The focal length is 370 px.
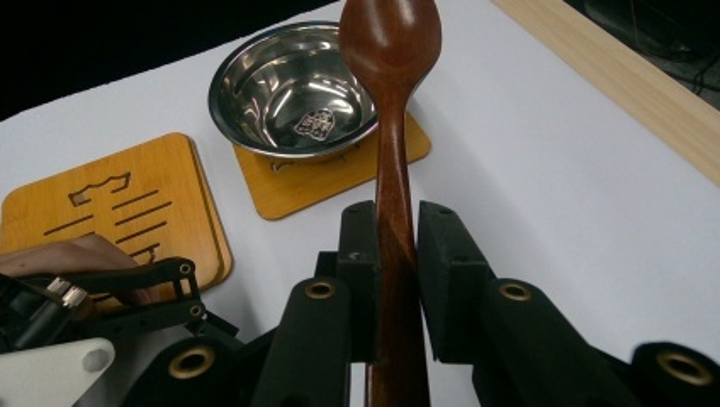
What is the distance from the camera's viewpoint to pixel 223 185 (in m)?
0.282

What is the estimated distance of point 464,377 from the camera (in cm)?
20.4

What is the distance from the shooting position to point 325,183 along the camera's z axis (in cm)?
27.2

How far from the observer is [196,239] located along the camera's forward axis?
0.825 ft

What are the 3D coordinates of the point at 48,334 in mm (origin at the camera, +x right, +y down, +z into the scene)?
(-99, 42, 117)

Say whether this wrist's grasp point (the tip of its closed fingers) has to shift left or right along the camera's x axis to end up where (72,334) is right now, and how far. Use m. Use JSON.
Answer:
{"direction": "left", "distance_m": 0.128}

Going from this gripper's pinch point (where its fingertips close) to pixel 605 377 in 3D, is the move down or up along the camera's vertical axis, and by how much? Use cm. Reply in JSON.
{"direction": "down", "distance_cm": 1.7}

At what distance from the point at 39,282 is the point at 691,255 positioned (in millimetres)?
346

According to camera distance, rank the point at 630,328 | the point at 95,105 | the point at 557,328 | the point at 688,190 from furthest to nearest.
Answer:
the point at 95,105 → the point at 688,190 → the point at 630,328 → the point at 557,328

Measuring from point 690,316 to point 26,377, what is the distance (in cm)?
30.6

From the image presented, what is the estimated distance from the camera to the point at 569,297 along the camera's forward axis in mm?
222

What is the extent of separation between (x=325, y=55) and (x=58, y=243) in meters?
0.221

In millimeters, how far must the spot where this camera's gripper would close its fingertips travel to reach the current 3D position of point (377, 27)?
95

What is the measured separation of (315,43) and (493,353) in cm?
28.6

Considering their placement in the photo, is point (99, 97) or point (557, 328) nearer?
point (557, 328)

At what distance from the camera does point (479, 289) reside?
73mm

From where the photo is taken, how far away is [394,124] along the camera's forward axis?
14.5 centimetres

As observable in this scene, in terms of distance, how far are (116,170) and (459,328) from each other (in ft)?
0.989

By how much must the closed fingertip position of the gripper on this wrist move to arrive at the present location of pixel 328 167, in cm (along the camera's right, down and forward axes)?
(-3.3, -3.4, 16.7)

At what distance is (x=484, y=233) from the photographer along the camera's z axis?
0.810 feet

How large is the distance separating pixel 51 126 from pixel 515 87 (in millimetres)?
407

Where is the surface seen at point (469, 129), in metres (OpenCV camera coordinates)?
(0.087, -0.059, 0.293)

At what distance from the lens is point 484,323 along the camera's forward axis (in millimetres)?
68

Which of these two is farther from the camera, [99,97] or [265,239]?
[99,97]

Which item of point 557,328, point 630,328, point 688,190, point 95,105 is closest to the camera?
point 557,328

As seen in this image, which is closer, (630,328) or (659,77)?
(630,328)

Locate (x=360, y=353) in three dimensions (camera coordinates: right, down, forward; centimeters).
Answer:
(0.0, 3.2, 7.7)
